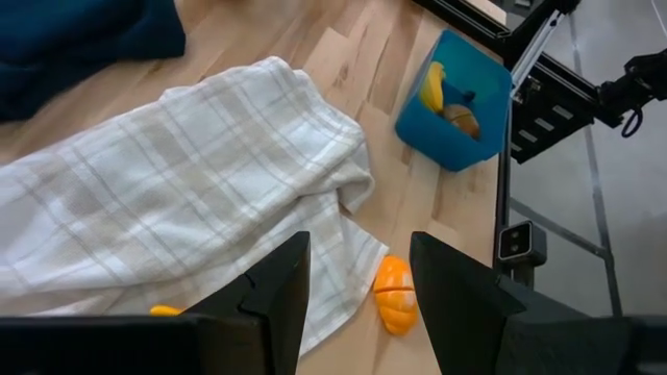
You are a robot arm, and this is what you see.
Find out if the point at 590,66 is farther than 400 centimetres from the camera
No.
What's the distance from my viewpoint to the point at 431,76?
48.1 centimetres.
I want the one farther from the camera, the point at 579,108 or the point at 361,195.
The point at 579,108.
distance camera the point at 81,82
31.8 centimetres.
Tell me the distance from the viewpoint to the point at 334,228.
33.3 centimetres.
